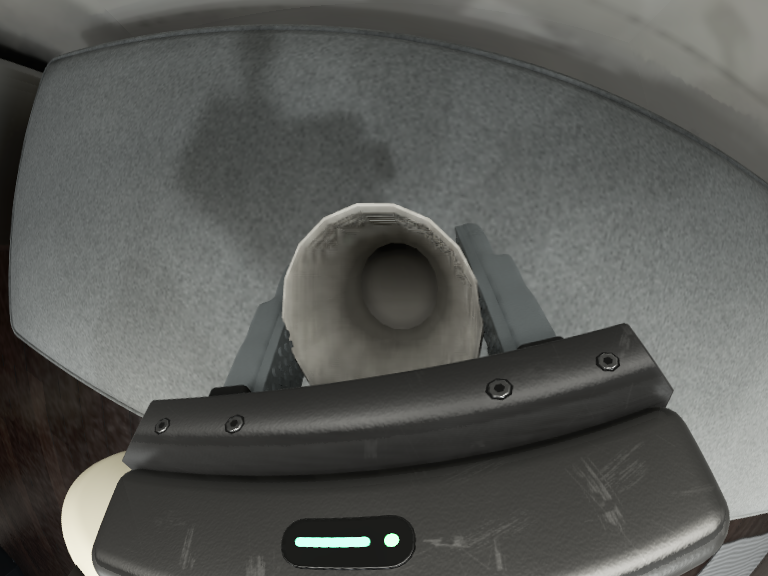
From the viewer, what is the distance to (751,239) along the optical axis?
215mm

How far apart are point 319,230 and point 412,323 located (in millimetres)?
103

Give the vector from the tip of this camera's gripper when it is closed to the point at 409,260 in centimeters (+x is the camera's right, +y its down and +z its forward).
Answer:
(1.3, -0.4, 4.3)

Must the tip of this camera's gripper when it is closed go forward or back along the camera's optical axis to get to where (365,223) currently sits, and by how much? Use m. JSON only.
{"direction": "back", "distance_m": 0.023}

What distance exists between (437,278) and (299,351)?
95 mm

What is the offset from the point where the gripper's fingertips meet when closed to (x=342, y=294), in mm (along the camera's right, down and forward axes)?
(-20, 14, 16)

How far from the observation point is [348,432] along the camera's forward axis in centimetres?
5.8

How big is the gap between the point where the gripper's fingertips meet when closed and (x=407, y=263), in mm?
45

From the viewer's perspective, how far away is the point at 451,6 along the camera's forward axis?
0.874 feet

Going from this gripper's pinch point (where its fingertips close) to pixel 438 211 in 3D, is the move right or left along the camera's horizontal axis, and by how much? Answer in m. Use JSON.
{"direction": "right", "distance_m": 0.037}

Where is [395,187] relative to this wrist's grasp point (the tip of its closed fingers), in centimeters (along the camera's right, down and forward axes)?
(0.8, -6.0, 9.5)

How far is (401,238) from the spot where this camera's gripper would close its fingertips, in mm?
27

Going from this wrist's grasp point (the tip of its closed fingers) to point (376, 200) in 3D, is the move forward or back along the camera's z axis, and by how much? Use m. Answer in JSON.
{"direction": "forward", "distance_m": 0.099}

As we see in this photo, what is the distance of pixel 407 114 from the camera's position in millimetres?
236

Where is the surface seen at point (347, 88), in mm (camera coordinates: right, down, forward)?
(-27, -146, 237)

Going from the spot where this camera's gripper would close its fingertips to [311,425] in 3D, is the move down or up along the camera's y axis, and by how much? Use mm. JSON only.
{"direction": "down", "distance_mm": 35}

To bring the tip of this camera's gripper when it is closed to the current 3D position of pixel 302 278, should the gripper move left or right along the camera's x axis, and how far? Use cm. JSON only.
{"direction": "left", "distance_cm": 2.8}

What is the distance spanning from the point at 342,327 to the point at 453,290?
2.00 inches

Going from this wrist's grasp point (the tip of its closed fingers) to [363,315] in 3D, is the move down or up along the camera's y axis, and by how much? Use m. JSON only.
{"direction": "down", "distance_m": 0.025}

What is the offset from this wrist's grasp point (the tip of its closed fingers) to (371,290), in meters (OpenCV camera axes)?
(-0.007, 0.012, 0.047)
